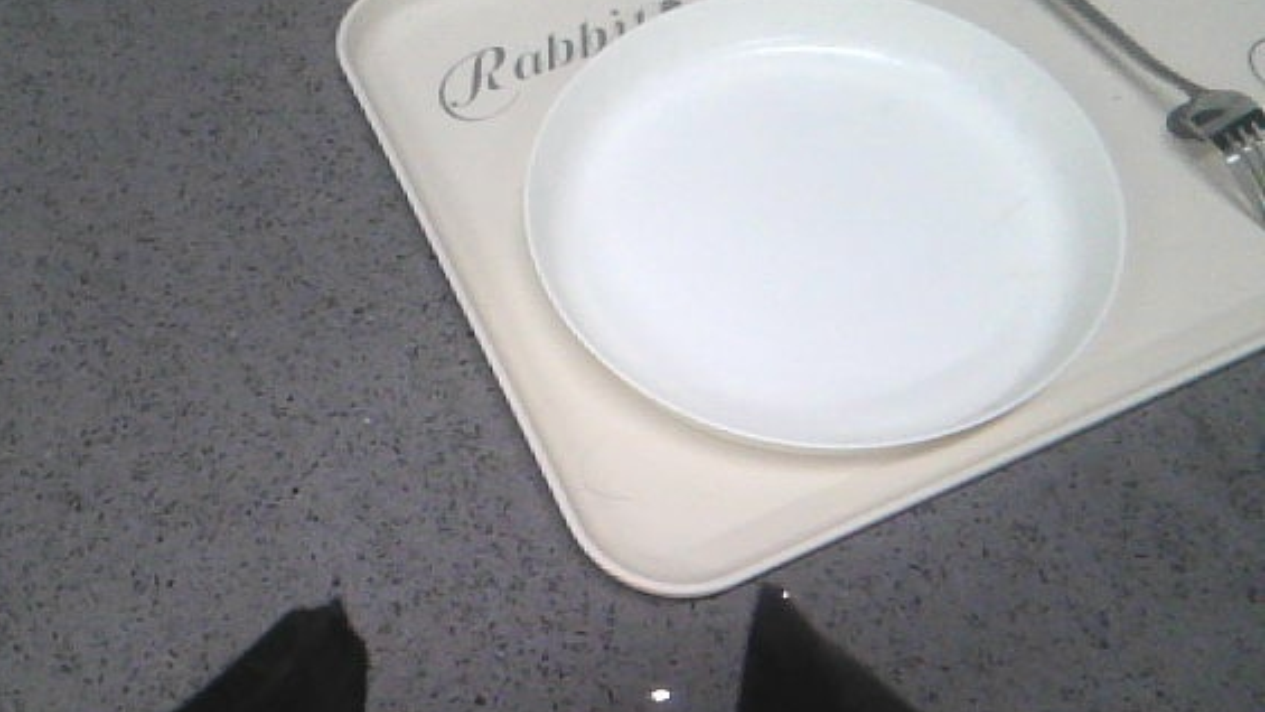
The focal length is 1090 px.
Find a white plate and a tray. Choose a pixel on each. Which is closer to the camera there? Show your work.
White plate: pixel (825, 218), depth ≈ 36.2 cm
Tray: pixel (462, 50), depth ≈ 41.1 cm
Depths: 36.2 < 41.1
Answer: white plate
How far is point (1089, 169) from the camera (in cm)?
35.4
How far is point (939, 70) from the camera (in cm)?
38.6
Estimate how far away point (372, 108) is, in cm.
38.9
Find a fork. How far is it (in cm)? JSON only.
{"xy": [1223, 117], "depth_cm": 37.3}
